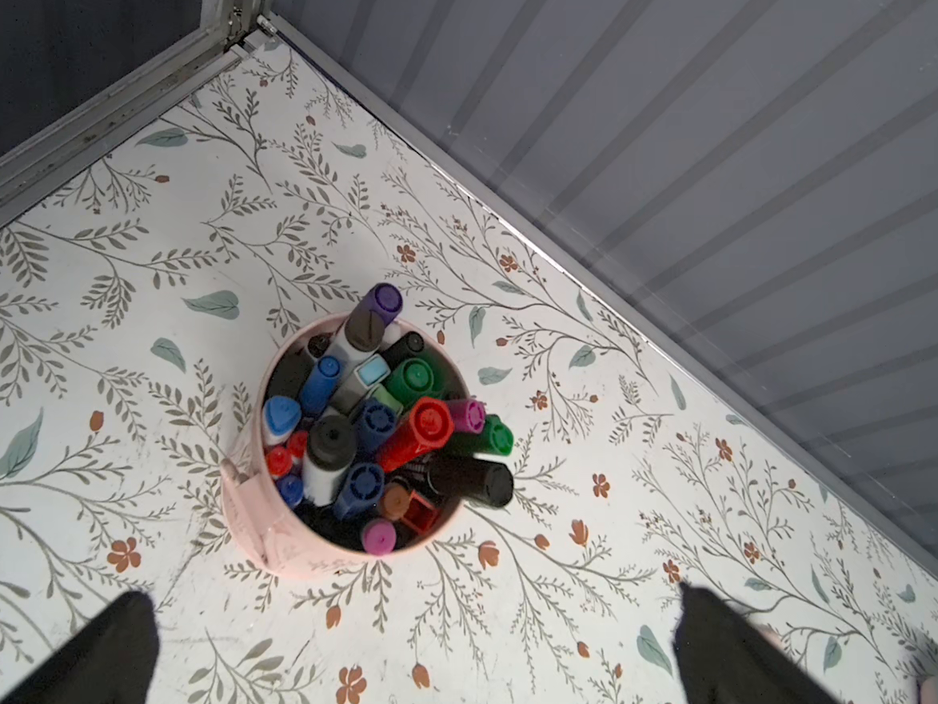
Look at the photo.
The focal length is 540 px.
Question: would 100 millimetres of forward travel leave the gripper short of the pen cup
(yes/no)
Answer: No.

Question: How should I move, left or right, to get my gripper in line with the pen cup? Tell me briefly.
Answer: Left.

